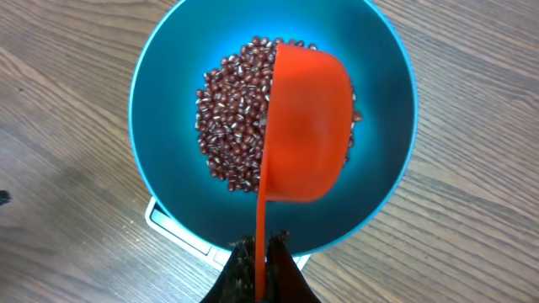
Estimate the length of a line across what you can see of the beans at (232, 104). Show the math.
Real size ≈ 10.5 cm
Edges: (220, 180), (243, 45)
Size in the image = √((243 - 220)² + (180 - 45)²) = 137 px
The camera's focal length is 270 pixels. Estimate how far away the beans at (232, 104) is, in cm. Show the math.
Distance from the camera = focal length × real size / size in the image = 270 × 10.5 / 137 = 20.7 cm
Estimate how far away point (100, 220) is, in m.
0.29
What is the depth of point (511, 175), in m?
0.23
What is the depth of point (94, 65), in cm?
28.4
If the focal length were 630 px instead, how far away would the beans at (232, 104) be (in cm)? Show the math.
Distance from the camera = focal length × real size / size in the image = 630 × 10.5 / 137 = 48.3 cm
